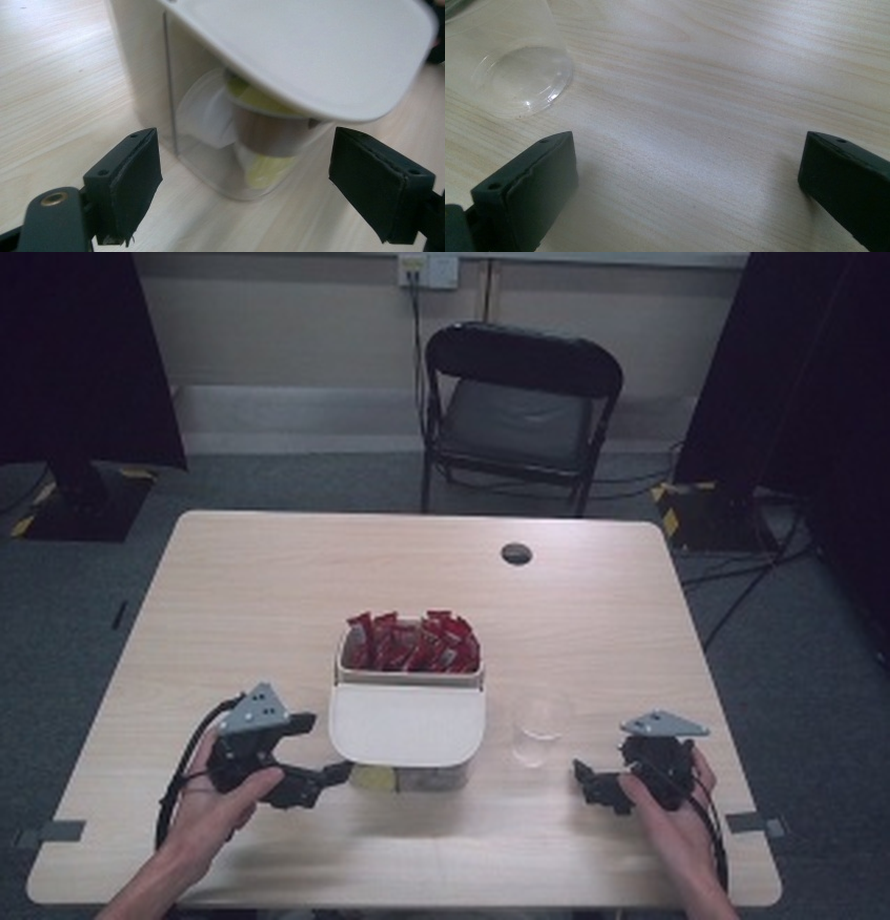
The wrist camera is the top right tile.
Q: Determine whether the point at <708, 186> is located at a distance greater than 7 centimeters from the camera.
A. No B. Yes
A: B. Yes
Q: Give me the range from the camera to the cup seen at <508, 67>.
A. 6.2 centimeters B. 12.0 centimeters C. 23.5 centimeters
A: B. 12.0 centimeters
Q: The point at <831, 17> — depth?
A. 7.2 centimeters B. 14.7 centimeters C. 29.8 centimeters
A: B. 14.7 centimeters
Q: Hey, which is nearer the camera, the point at <707, 171> or the point at <540, 208>?
A. the point at <540, 208> B. the point at <707, 171>
A: A. the point at <540, 208>
